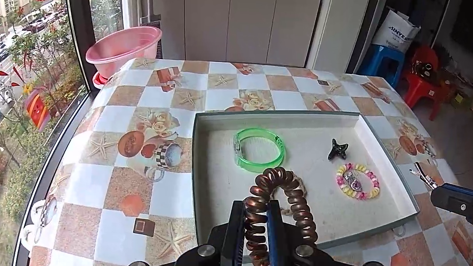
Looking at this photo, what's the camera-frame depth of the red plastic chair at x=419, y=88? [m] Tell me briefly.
It's about 1.421m away.
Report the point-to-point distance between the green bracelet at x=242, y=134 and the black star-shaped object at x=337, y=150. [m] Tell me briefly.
Estimated: 0.145m.
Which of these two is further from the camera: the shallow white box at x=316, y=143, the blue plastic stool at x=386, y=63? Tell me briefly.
That would be the blue plastic stool.
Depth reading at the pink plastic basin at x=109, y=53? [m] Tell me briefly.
0.915m or so.
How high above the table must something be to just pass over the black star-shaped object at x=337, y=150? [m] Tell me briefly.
It reaches 0.021m.
